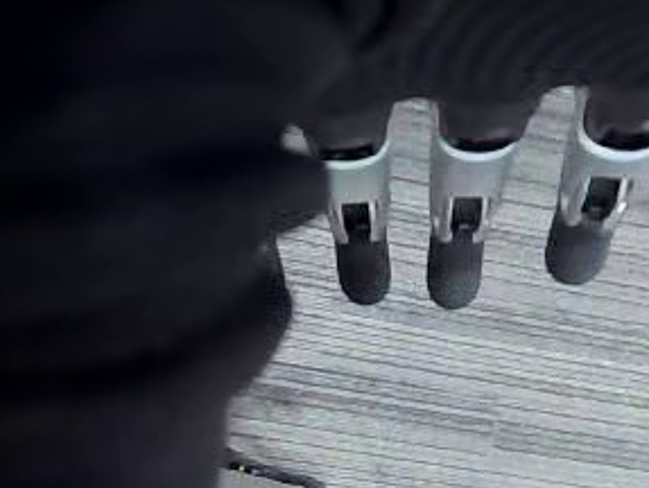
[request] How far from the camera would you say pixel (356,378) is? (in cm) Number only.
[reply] 60
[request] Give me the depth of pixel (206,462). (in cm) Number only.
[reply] 9
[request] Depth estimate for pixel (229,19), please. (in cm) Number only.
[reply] 6
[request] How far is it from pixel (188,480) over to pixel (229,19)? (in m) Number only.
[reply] 0.06
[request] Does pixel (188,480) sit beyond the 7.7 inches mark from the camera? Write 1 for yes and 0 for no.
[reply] 0
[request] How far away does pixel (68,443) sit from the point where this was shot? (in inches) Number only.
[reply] 3
